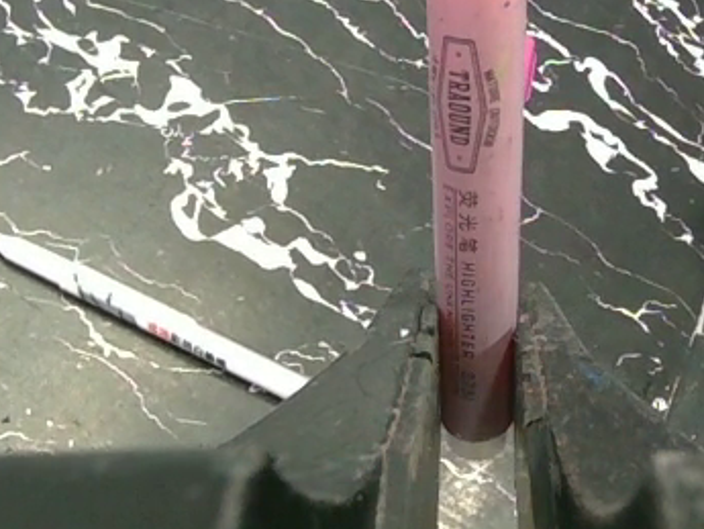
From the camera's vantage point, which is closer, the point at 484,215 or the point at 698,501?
the point at 698,501

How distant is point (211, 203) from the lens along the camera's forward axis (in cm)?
35.2

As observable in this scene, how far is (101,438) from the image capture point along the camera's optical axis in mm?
305

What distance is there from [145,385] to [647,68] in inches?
11.97

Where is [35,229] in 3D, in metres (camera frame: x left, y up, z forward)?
(0.109, 0.013, 0.329)

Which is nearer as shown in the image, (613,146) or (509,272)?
(509,272)

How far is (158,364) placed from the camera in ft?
1.051

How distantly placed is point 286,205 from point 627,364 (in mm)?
159

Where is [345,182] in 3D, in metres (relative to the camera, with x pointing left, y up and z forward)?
(0.002, 0.034, 0.372)

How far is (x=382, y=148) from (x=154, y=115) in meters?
0.094

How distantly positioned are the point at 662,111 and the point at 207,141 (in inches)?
9.34

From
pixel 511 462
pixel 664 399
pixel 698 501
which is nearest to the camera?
pixel 698 501

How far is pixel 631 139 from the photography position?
16.91 inches

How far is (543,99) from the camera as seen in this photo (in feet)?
1.391

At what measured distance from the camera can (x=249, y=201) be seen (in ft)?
1.168

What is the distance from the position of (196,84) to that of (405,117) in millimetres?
90

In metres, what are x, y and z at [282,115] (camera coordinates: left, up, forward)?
(0.028, 0.063, 0.378)

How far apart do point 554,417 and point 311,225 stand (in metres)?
0.277

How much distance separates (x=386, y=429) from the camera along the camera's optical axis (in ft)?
0.280

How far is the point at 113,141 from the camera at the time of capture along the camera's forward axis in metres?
0.352

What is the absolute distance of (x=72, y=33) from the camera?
0.367 m

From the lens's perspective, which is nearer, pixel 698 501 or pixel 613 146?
pixel 698 501

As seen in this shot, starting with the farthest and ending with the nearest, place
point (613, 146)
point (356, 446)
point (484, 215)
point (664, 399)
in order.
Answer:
point (613, 146) → point (664, 399) → point (484, 215) → point (356, 446)
